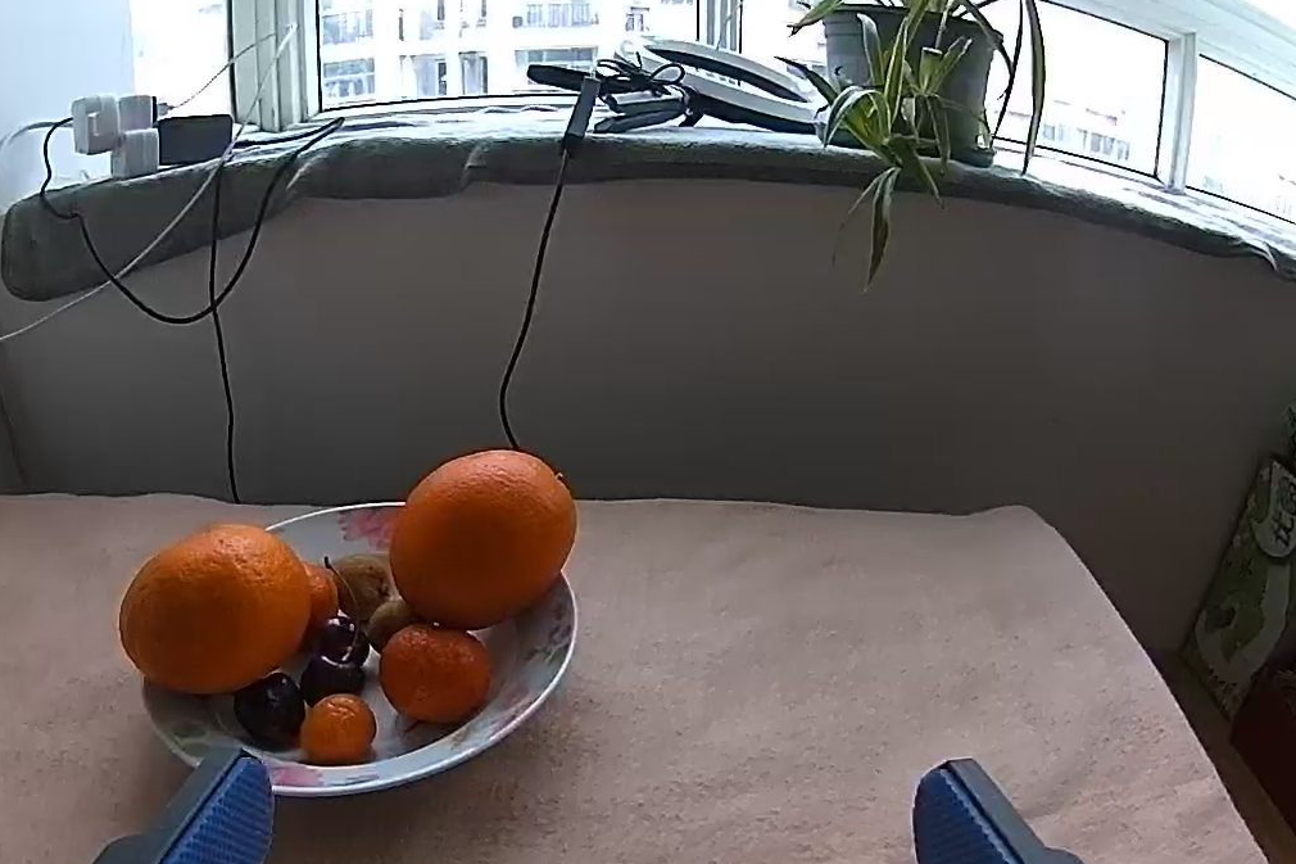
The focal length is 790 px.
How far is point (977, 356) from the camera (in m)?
0.523
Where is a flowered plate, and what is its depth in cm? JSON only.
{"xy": [534, 645], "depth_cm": 30.4}
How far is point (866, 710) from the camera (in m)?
0.298
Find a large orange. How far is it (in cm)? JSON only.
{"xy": [485, 534], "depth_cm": 28.6}
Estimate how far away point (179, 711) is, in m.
0.263
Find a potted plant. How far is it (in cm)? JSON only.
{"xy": [884, 77], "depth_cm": 38.7}
